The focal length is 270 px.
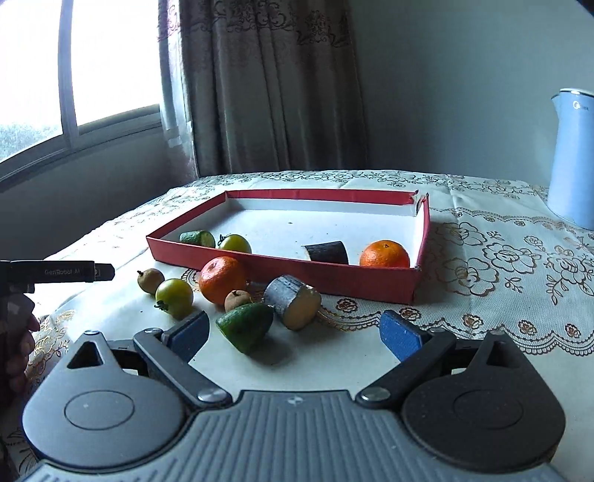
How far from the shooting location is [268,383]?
160 mm

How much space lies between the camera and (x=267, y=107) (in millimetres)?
904

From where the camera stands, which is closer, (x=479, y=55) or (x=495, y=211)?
(x=495, y=211)

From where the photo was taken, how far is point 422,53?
2.833ft

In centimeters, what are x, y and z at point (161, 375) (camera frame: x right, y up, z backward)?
(-3.8, -3.6, -6.6)

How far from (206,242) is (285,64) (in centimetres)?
88.4

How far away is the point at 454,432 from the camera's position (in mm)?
38

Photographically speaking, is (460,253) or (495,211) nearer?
(460,253)

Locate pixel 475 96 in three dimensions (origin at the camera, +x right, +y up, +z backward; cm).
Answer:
(68.8, 57.1, -77.7)

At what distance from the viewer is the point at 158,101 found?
0.817 metres

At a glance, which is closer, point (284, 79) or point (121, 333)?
point (121, 333)

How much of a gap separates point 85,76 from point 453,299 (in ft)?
3.923

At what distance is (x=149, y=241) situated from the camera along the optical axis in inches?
12.40

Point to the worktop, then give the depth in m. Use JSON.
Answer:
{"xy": [495, 309], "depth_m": 0.178}

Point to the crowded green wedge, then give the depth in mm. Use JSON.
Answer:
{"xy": [245, 322], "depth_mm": 177}

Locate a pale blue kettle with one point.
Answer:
[573,156]

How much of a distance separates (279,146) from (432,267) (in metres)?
0.854

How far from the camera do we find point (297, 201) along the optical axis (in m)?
0.414

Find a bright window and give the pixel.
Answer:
(33, 66)

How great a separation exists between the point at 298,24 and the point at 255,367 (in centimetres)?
128.7

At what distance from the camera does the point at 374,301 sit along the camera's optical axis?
22.0 cm
